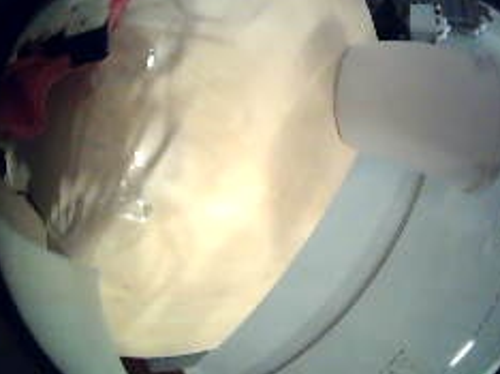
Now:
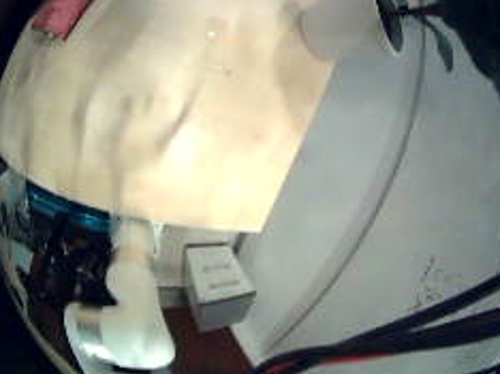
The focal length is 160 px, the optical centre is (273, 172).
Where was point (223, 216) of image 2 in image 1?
[172, 350]
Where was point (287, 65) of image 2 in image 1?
[294, 168]
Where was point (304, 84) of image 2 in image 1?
[312, 194]
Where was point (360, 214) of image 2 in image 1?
[334, 300]
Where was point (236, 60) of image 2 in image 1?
[165, 178]
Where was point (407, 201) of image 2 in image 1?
[388, 295]
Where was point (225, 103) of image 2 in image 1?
[149, 271]
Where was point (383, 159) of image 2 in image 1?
[371, 244]
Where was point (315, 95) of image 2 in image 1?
[322, 204]
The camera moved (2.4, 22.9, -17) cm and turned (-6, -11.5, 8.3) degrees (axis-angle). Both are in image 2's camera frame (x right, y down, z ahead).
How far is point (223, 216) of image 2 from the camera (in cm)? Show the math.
Match in image 1: (172, 350)
Lens distortion: too large to triangulate
Depth by eye ≈ 39.1 cm
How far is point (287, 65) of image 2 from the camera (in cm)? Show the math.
Match in image 1: (294, 168)
Lens distortion: too large to triangulate
Depth by eye ≈ 34.1 cm
